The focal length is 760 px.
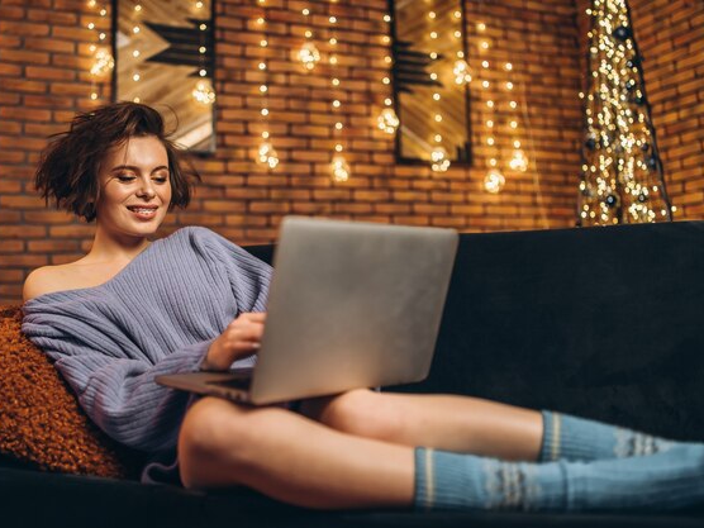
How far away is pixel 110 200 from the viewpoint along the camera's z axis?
1.91 metres

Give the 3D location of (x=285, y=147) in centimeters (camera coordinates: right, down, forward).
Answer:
(-38, -67, 436)

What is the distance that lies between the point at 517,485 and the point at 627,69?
3.25m

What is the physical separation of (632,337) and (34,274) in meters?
1.35

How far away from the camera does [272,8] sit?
14.4 ft

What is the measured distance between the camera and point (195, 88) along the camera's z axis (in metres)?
4.17

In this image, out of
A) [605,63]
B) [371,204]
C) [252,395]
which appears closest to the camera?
[252,395]

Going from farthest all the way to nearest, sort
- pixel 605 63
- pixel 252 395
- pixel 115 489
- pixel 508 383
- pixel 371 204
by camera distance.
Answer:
pixel 371 204, pixel 605 63, pixel 508 383, pixel 115 489, pixel 252 395

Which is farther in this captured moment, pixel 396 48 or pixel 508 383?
pixel 396 48

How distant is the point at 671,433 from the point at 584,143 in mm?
2609

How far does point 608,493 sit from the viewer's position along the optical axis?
1.00 metres

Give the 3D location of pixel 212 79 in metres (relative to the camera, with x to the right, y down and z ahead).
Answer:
(-0.78, -1.03, 4.21)

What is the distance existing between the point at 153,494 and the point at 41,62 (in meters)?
3.30

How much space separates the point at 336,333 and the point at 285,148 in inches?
134

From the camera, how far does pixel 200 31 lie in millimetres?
4210

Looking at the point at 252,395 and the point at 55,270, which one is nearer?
the point at 252,395

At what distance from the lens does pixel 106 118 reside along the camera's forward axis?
1.93 m

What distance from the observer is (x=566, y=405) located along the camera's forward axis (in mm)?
1653

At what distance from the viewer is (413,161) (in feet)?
15.2

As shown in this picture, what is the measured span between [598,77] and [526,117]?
44.4 inches

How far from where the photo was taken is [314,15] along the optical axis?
4.48 meters

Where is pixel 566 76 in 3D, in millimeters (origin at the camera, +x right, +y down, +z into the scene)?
(1465, -1279, 5210)

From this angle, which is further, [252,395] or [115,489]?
[115,489]
